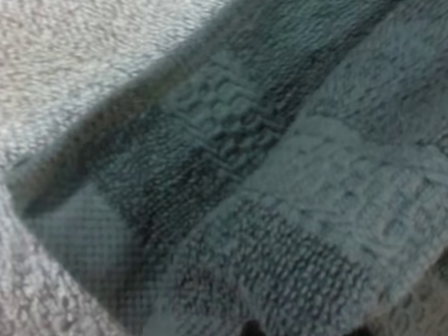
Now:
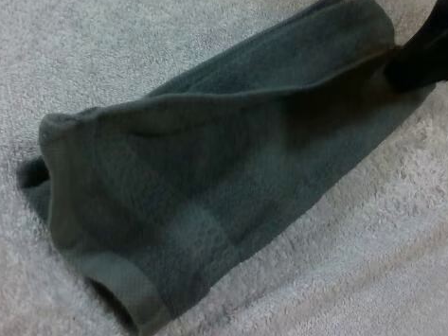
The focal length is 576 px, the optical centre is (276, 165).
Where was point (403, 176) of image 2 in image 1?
out of view
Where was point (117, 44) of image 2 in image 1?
out of view
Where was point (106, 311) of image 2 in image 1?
out of view
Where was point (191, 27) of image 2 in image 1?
out of view
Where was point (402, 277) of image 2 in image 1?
out of view
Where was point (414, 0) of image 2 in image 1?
out of view
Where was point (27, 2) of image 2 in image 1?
out of view
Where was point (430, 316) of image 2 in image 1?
out of view
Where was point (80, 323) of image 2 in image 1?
out of view
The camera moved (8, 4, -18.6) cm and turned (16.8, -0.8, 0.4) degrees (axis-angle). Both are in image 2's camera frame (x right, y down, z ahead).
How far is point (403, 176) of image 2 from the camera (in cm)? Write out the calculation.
Same point in image 1: out of view, so can't triangulate
Depth ≈ 40.8 cm
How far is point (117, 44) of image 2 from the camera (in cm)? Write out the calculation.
Same point in image 1: out of view, so can't triangulate
Depth ≈ 35.6 cm
